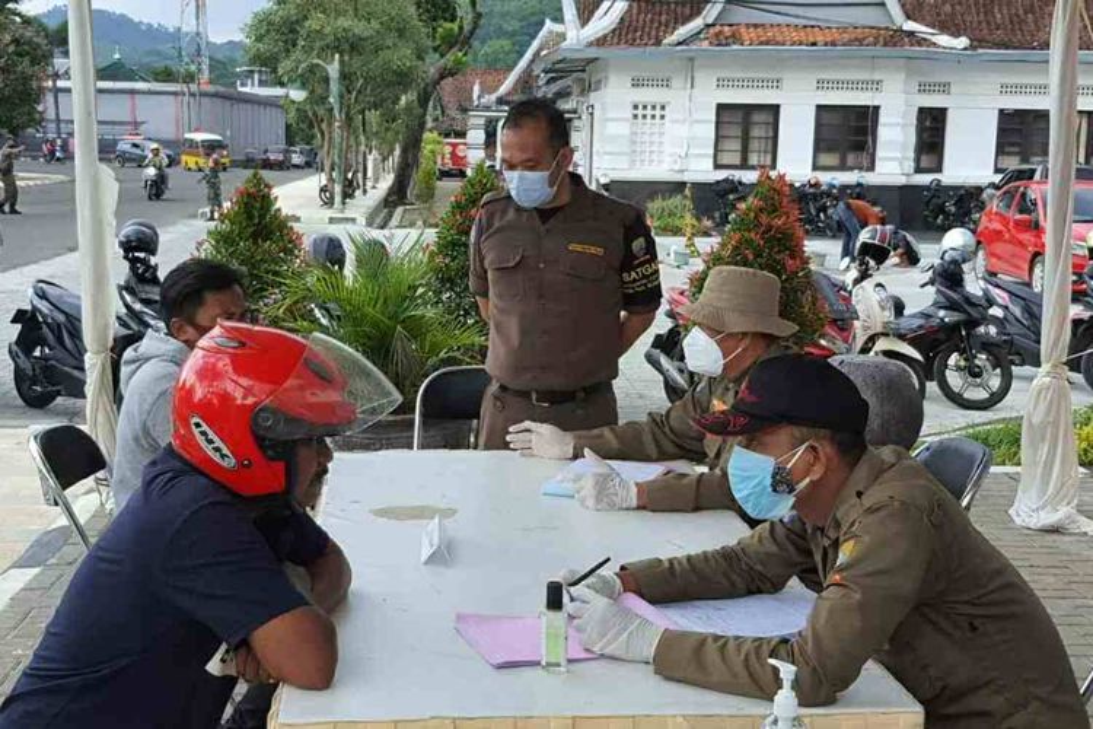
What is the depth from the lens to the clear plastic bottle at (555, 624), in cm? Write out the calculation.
Opposite edges: (555, 579), (554, 670)
True size across the view ≈ 16.4 cm
Size in pixels = √((555 − 554)² + (670 − 579)²) = 91 px
Focal length ≈ 1250 px
Depth = focal length × true size ÷ size in pixels = 1250 × 16.4 ÷ 91 = 225.3 cm
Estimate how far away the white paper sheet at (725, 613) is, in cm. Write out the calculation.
Opposite edges: (670, 627), (812, 606)
True size across the view ≈ 30.2 cm
Size in pixels = √((812 − 670)² + (627 − 606)²) = 144 px
Depth = focal length × true size ÷ size in pixels = 1250 × 30.2 ÷ 144 = 262.2 cm
